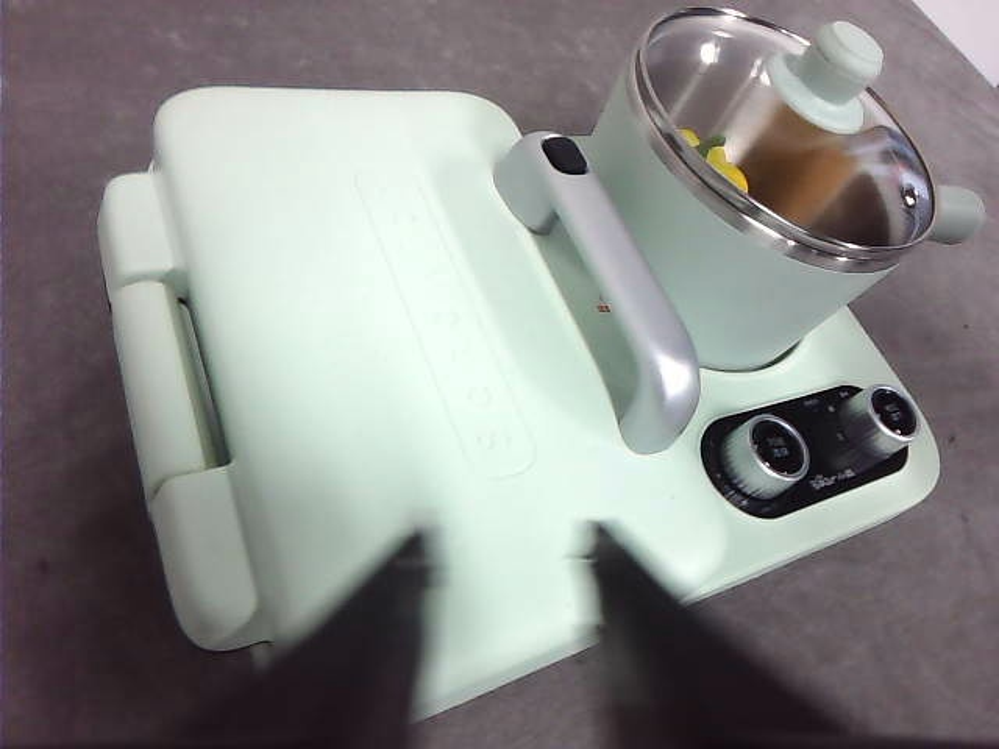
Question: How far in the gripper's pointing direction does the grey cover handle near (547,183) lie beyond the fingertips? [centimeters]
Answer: 18.7 cm

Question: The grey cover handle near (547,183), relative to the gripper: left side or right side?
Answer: right

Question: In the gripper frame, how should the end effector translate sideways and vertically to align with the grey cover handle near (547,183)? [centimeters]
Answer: right by 1.3 cm; up by 4.4 cm

